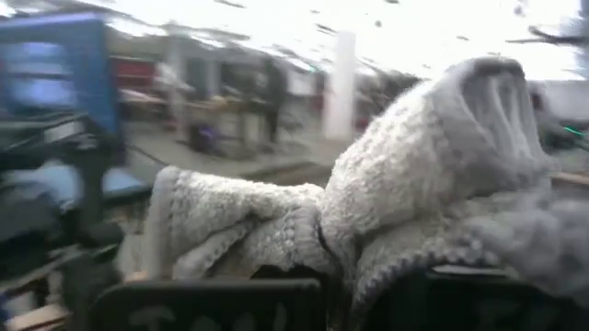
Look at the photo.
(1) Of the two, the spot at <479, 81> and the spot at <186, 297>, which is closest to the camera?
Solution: The spot at <186, 297>.
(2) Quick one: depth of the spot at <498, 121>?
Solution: 8.1cm.
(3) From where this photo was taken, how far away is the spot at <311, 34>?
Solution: 254.3cm.
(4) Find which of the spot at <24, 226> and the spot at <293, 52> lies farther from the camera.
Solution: The spot at <293, 52>.
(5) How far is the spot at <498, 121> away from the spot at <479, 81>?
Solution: 1.3cm.
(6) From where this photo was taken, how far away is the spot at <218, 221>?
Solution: 9.4cm.
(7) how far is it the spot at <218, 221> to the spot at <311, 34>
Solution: 271.1cm.
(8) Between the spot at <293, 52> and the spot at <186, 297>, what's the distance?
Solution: 270.7cm.
